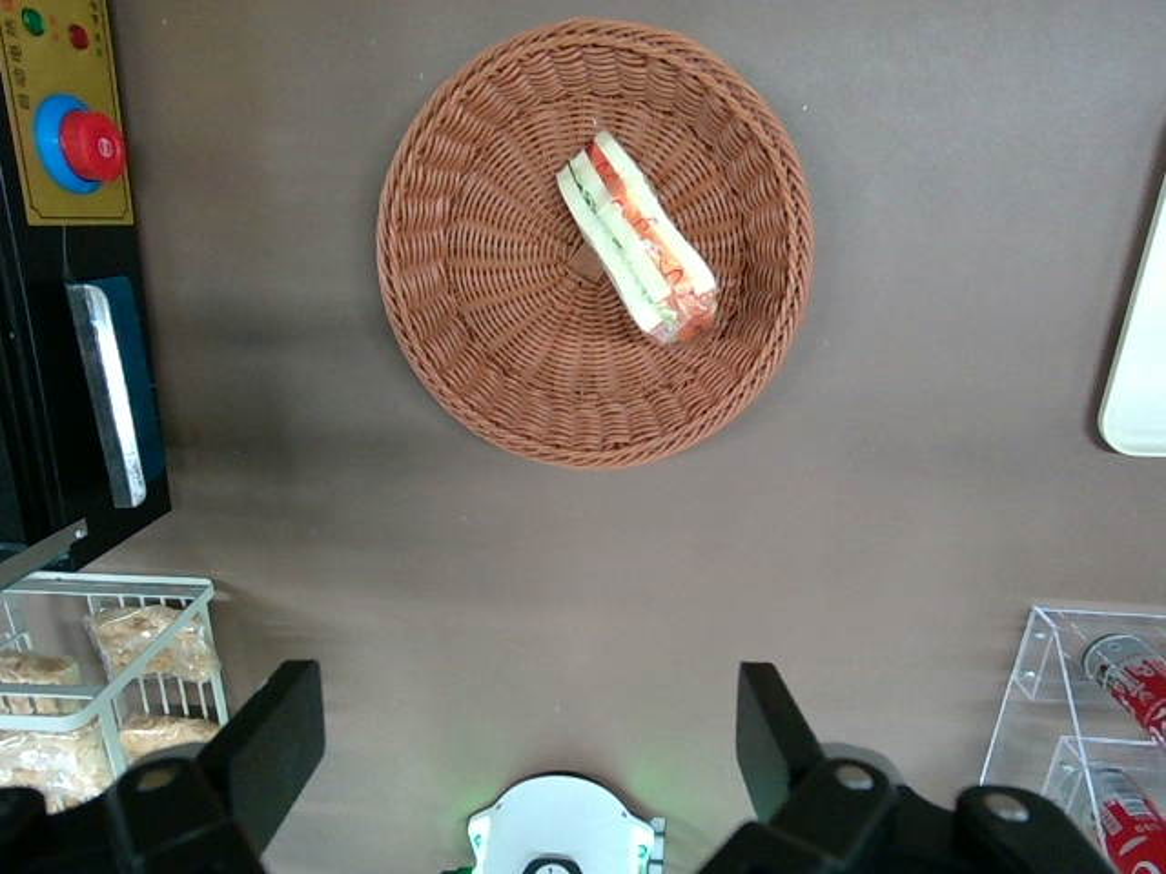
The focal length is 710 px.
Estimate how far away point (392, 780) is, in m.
0.711
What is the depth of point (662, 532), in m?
0.602
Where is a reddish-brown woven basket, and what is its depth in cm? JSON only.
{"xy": [516, 332], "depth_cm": 53.9}
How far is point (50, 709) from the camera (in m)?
0.508
